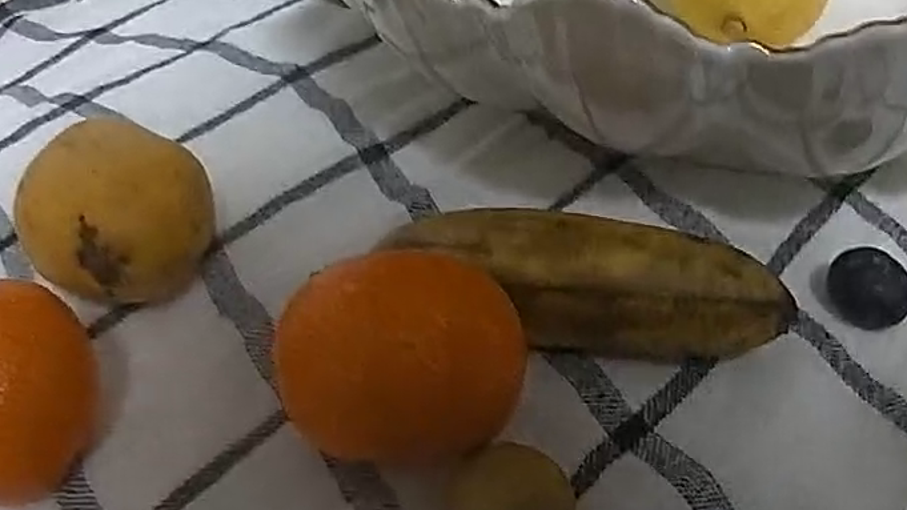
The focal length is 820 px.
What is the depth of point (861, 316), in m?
0.18
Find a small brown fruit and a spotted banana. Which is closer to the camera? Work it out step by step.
Small brown fruit: pixel (513, 508), depth ≈ 13.6 cm
Spotted banana: pixel (617, 281), depth ≈ 16.1 cm
Depths: 13.6 < 16.1
Closer to the camera: small brown fruit
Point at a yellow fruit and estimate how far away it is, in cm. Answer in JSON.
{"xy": [113, 208], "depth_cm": 17.0}
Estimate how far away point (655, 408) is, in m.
0.17
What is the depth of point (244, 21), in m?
0.30
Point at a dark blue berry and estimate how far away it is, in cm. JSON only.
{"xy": [870, 284], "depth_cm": 17.6}
